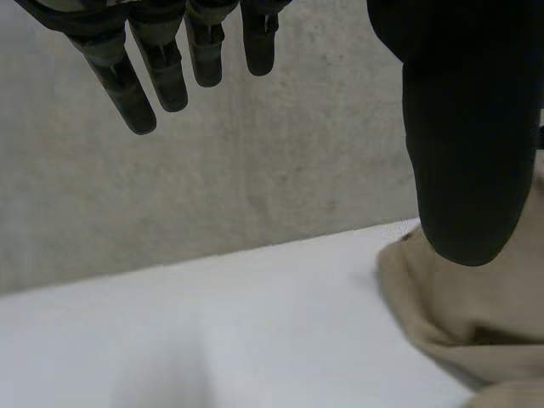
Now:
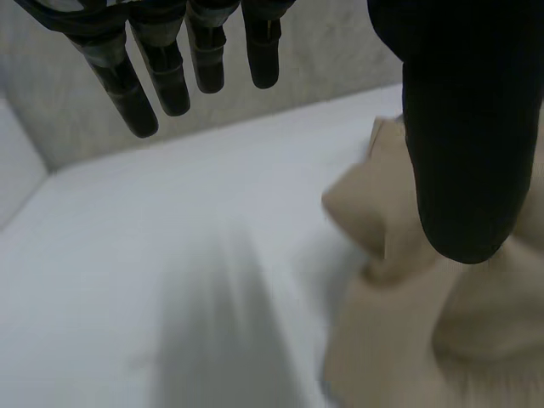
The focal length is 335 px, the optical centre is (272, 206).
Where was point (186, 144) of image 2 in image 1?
[123, 284]
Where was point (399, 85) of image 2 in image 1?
[349, 231]
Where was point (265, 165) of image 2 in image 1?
[202, 328]
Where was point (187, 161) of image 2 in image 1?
[117, 310]
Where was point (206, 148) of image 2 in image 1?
[142, 293]
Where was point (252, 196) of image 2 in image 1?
[177, 379]
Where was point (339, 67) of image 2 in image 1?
[292, 212]
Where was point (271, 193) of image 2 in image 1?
[200, 376]
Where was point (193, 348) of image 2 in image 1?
out of view
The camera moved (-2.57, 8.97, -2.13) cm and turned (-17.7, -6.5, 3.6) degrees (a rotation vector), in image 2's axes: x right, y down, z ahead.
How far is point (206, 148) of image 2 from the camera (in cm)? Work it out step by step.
Match in image 1: (142, 293)
Lens distortion: small
With the camera's turn undone = (142, 293) rotated by (17.7, 6.5, -3.6) degrees = (190, 193)
Parallax in y = 193 - 148 = 45 px
Pixels from centre = 193 - 206 = -13 px
Depth = (focal length * move down - pixels from centre * move ahead) / parallax = (335 * 8.97 - (-13) * (-2.13)) / 45 = (3004.95 - 27.69) / 45 = 2977.26 / 45 = 66.2 cm
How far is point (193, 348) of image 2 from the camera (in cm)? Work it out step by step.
Match in image 1: out of view, so can't triangulate
Estimated depth ≈ 25.4 cm
